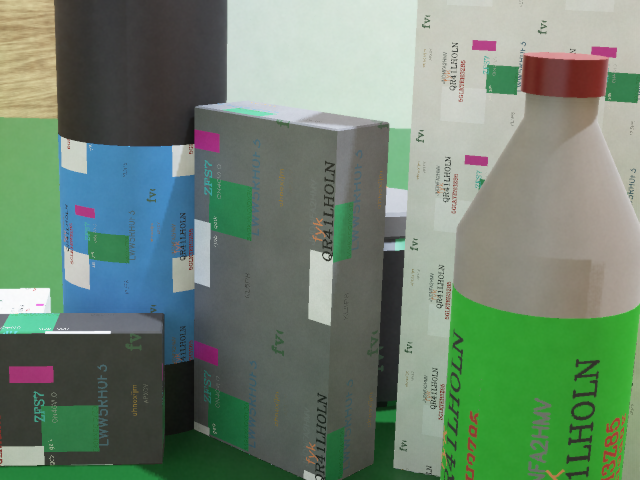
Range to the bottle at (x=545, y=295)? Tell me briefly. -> Depth: 373 millimeters.
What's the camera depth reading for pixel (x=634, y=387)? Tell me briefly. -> Somewhere near 493 millimeters.
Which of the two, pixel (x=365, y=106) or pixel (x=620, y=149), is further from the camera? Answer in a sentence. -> Pixel (x=365, y=106) sits farther back.
